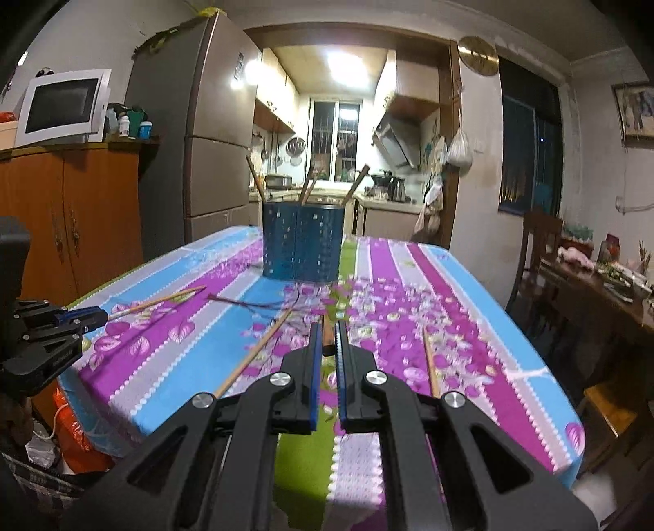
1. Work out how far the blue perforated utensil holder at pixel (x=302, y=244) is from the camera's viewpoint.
43.6 centimetres
